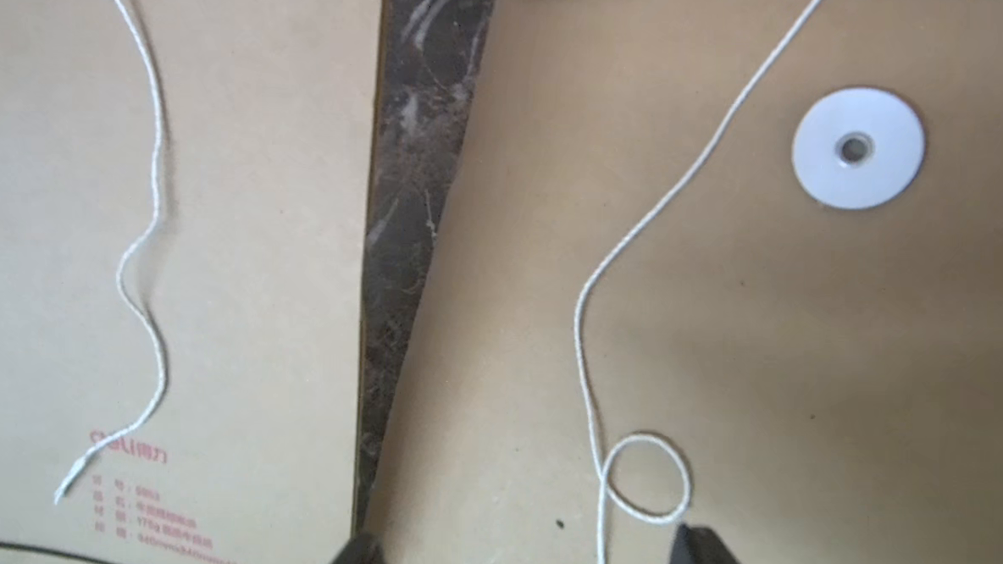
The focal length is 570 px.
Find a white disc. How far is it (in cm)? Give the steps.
Position in the image: (857, 142)
Edge pixels: (858, 87), (858, 208)
Span in pixels = 208 − 87 = 121 px
Real span ≈ 2.5 cm
Depth = focal length × real span / span in pixels = 570 × 2.5 / 121 = 11.8 cm
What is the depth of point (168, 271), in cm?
15.8
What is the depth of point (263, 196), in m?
0.146
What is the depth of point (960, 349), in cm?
11.2
